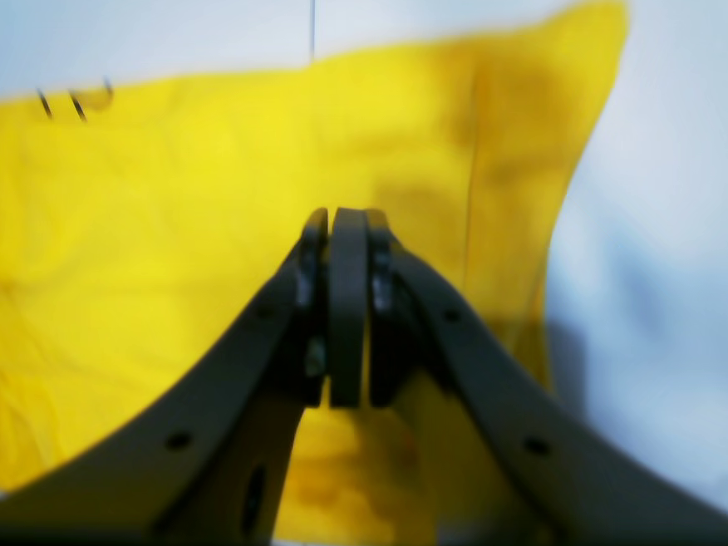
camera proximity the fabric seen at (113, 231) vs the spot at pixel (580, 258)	the spot at pixel (580, 258)
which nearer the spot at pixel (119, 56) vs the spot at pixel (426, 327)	the spot at pixel (426, 327)
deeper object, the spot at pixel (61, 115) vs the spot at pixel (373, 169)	the spot at pixel (61, 115)
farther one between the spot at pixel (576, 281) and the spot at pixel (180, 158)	the spot at pixel (180, 158)
